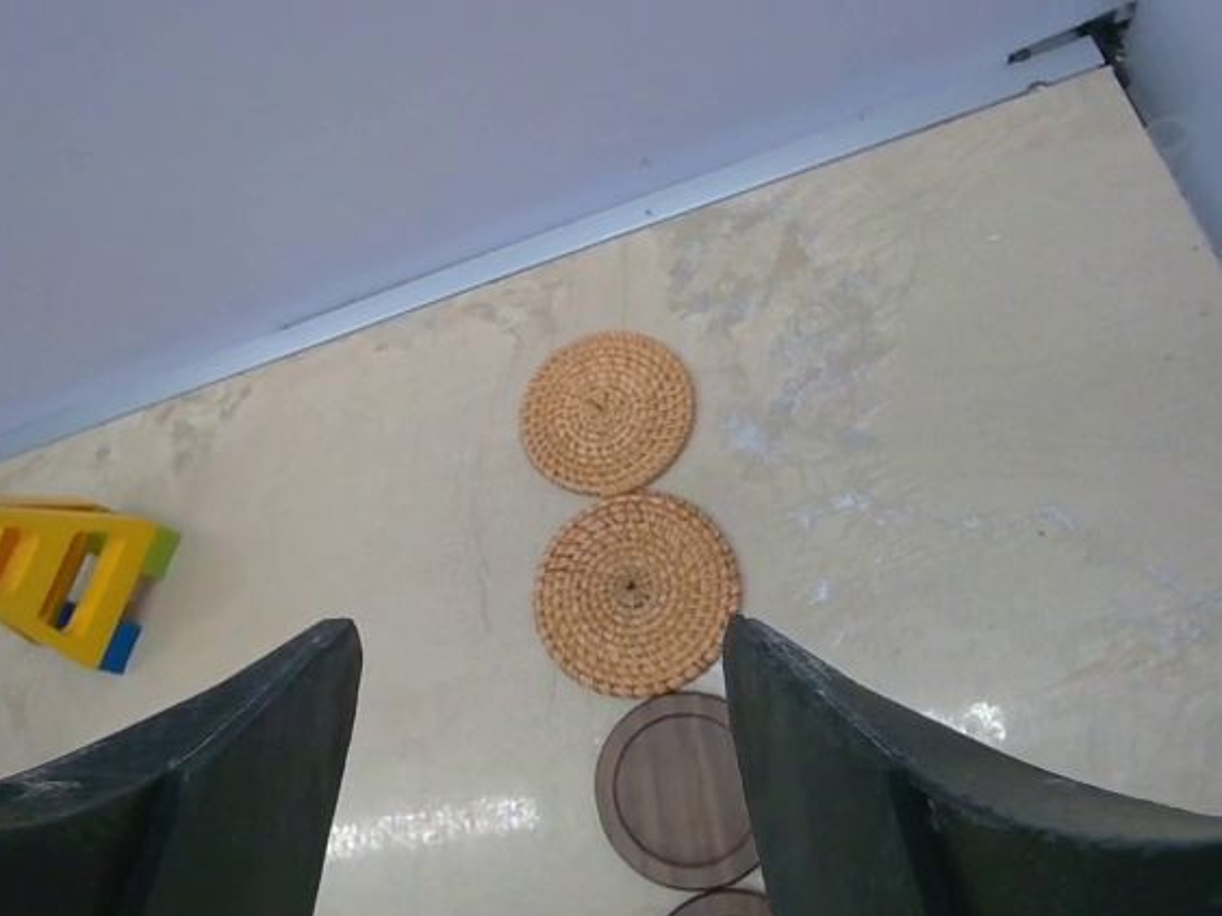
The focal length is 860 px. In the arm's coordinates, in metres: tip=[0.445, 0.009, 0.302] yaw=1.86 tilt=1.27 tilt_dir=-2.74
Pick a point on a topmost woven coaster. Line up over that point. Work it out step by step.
Topmost woven coaster: at (606, 413)
Spot straight below the gripper: (745, 784)
Error right in the image ≈ -0.058 m
Error up in the image ≈ 0.199 m
Image right, in the arm's axes = (cos(yaw), sin(yaw)) = (cos(1.86), sin(1.86)) = (-0.285, 0.958)
Image up, in the arm's axes = (-sin(yaw), cos(yaw)) = (-0.958, -0.285)
Move = error right × image right + error up × image up = -0.058 × (-0.285, 0.958) + 0.199 × (-0.958, -0.285) = (-0.174, -0.112) m
Goal = tip + move = (0.445, 0.009) + (-0.174, -0.112) = (0.271, -0.103) m
Length of the move = √((-0.174)² + (-0.112)²) = 0.207 m
Lined up to begin with (within 0.02 m)? 0.207 ≥ 0.02, so no
